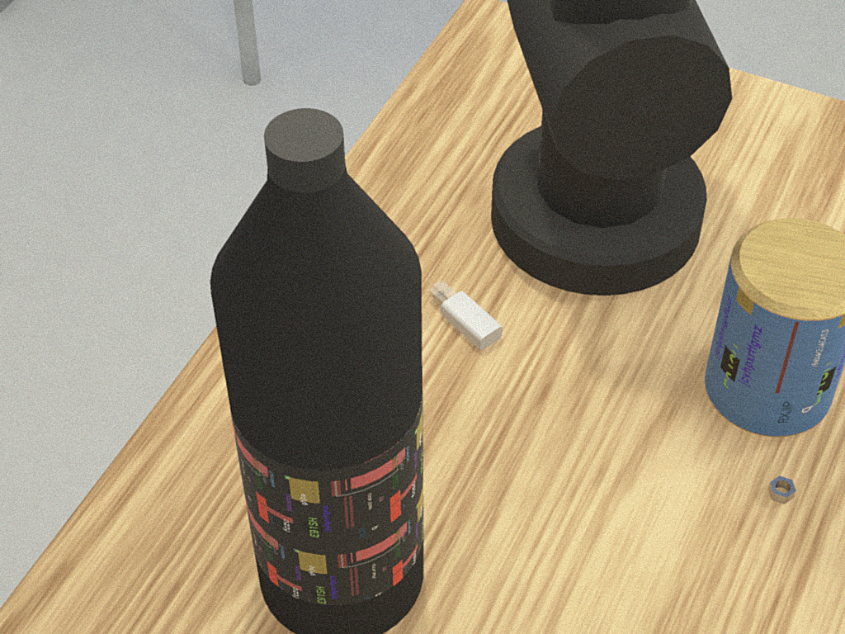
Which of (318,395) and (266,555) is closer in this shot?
(318,395)

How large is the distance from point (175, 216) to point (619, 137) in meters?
1.38

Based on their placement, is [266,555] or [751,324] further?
[751,324]

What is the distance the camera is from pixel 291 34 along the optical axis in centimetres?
240.2

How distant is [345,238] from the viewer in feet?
1.89

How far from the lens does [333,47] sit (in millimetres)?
2379

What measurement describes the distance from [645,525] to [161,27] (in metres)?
1.79

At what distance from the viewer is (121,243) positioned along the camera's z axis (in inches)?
82.44

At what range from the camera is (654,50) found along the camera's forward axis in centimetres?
78.8

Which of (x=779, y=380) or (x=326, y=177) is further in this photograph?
(x=779, y=380)

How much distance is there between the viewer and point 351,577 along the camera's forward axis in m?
0.71

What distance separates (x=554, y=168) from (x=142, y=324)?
1194mm

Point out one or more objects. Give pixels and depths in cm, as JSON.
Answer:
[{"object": "can", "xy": [780, 328], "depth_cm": 77.7}, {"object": "nut", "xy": [784, 484], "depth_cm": 82.4}]

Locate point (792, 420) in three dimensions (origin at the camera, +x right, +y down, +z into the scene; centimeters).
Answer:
(20.8, 5.8, 83.3)

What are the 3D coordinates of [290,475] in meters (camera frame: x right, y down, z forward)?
(-0.058, 0.070, 0.653)

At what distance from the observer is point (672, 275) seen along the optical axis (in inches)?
36.45

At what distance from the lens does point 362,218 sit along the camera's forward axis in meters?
0.58

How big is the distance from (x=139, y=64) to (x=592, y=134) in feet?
5.41
